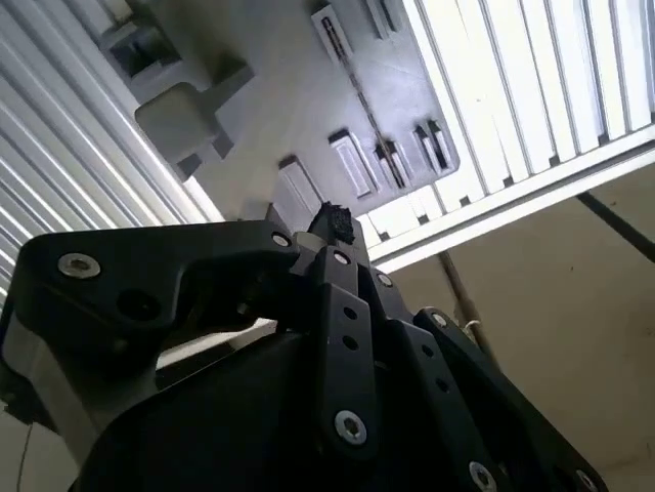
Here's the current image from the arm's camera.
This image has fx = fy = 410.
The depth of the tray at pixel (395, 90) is 30.5 cm.
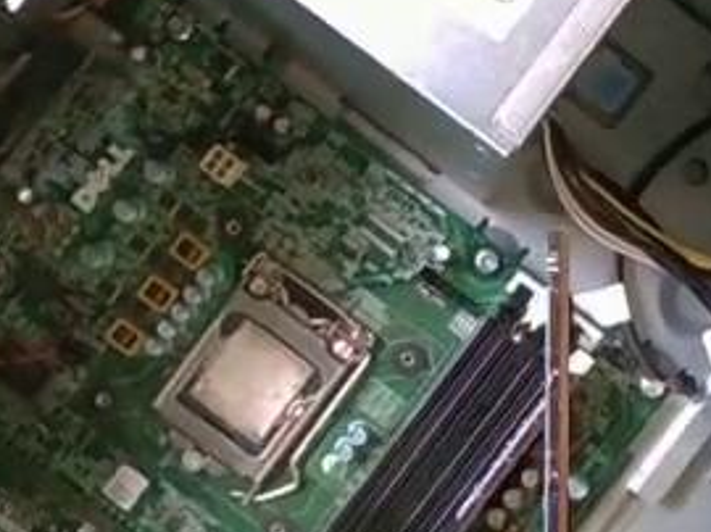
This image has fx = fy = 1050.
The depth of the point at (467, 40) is 21.7 cm.
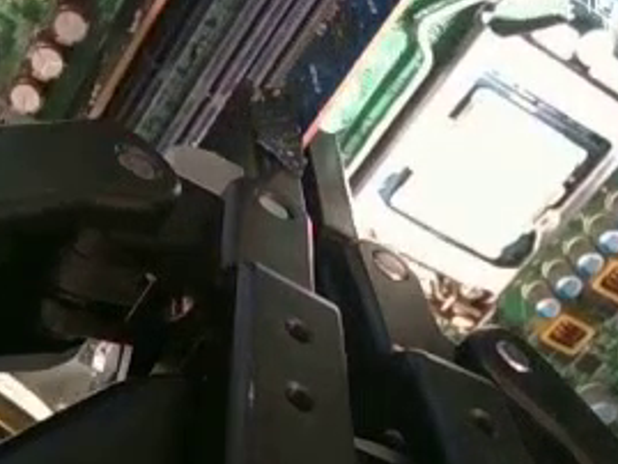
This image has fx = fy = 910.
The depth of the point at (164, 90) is 18.3 cm.
